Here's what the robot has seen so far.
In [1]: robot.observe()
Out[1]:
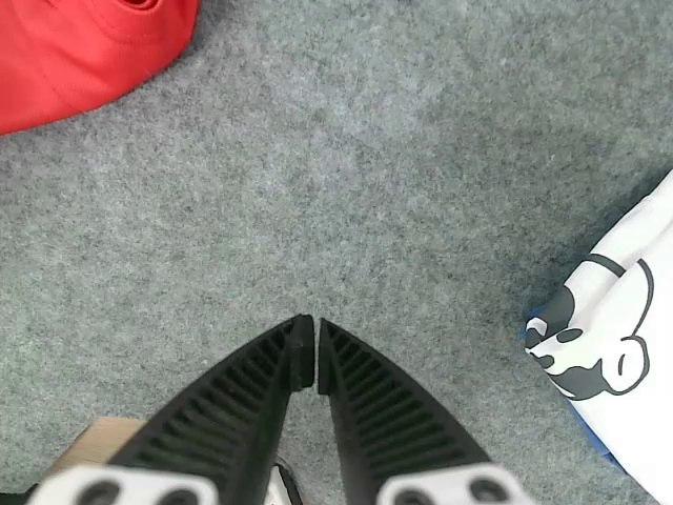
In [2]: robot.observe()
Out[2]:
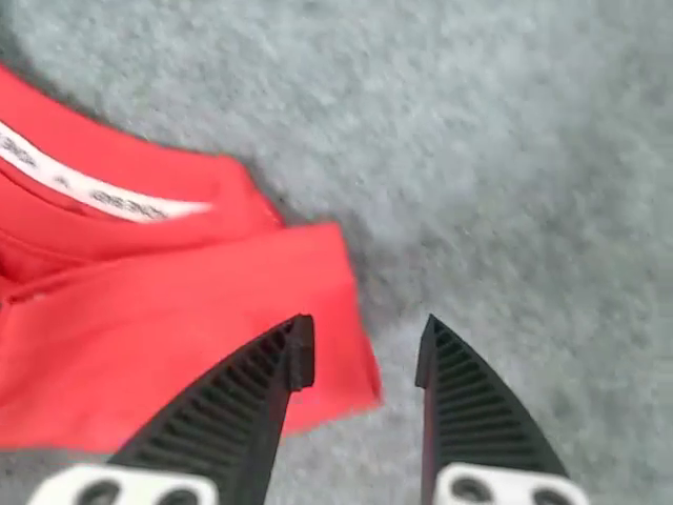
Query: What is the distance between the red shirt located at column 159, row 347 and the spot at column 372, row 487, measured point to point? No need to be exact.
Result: 4 in
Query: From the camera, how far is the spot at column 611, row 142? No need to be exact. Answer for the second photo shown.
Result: 7 in
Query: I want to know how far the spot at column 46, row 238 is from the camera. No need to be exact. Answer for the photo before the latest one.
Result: 9 in
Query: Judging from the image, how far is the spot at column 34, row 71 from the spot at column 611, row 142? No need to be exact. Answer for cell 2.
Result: 8 in
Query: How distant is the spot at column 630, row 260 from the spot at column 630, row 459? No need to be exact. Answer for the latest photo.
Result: 3 in
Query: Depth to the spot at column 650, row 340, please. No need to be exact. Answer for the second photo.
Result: 7 in
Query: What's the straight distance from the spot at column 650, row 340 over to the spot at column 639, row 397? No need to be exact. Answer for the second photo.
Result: 1 in
